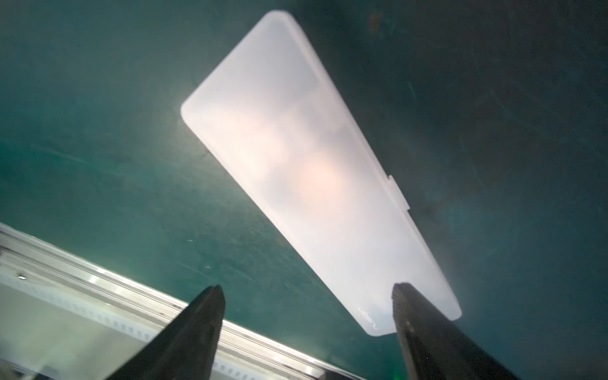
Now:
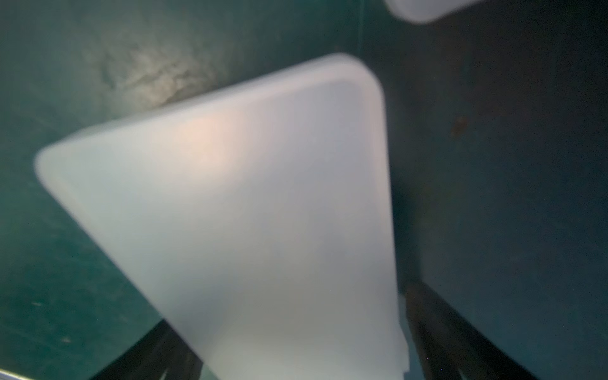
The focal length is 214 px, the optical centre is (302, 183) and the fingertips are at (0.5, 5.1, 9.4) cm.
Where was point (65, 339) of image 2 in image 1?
[207, 266]
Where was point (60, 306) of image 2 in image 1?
[201, 239]
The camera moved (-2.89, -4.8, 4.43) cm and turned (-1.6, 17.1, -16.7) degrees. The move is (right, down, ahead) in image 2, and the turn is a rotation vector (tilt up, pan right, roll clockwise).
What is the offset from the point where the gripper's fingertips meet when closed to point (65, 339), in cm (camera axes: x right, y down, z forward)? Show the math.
In image 1: (207, 266)
Lens distortion: small
Corrected for the turn = (207, 266) rotated by (1.6, -17.1, 16.7) degrees = (92, 229)
Parallax in y = 229 - 339 = -110 px
Pixels from centre = 229 - 183 = 46 px
Depth = (focal length · move down - pixels from centre · move ahead) / parallax = (214 · (-4.8) - 46 · 4.43) / (-110) = (-1027.2 - 203.78) / (-110) = -1230.98 / (-110) = 11.2 cm
Right of the camera ≈ -12.5 cm
Down from the camera ≈ 7.7 cm
From the fingertips = (right, down, depth) - fingertips = (-12.5, 7.7, 11.2) - (0.5, 5.1, 9.4) = (-13.0, 2.6, 1.8) cm
Would closing now pinch that exact spot? no
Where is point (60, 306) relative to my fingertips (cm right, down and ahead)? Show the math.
In image 1: (201, 239)
Lens distortion: small
Corrected for the turn = (201, 239) rotated by (1.6, -17.1, 16.7) degrees = (93, 196)
Parallax in y = 196 - 306 = -110 px
Pixels from centre = 196 - 183 = 13 px
Depth = (focal length · move down - pixels from centre · move ahead) / parallax = (214 · (-4.8) - 13 · 4.43) / (-110) = (-1027.2 - 57.59) / (-110) = -1084.79 / (-110) = 9.9 cm
Right of the camera ≈ -11.2 cm
Down from the camera ≈ 5.3 cm
From the fingertips = (right, down, depth) - fingertips = (-11.2, 5.3, 9.9) - (0.5, 5.1, 9.4) = (-11.7, 0.2, 0.5) cm
Would closing now pinch that exact spot? no
